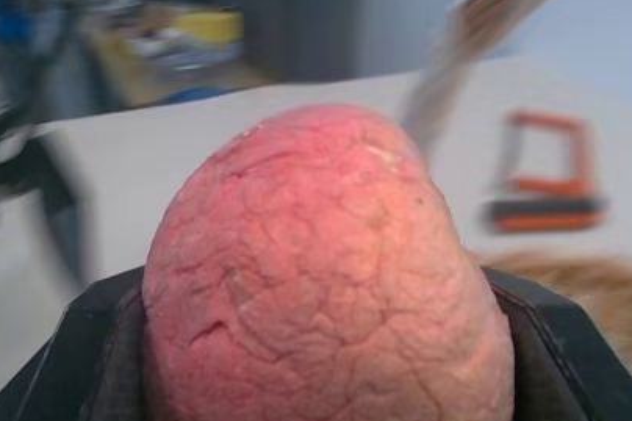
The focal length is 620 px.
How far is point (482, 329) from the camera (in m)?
0.069
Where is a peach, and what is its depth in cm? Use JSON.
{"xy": [324, 323], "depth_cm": 6.5}
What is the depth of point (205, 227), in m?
0.075
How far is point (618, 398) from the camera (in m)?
0.062
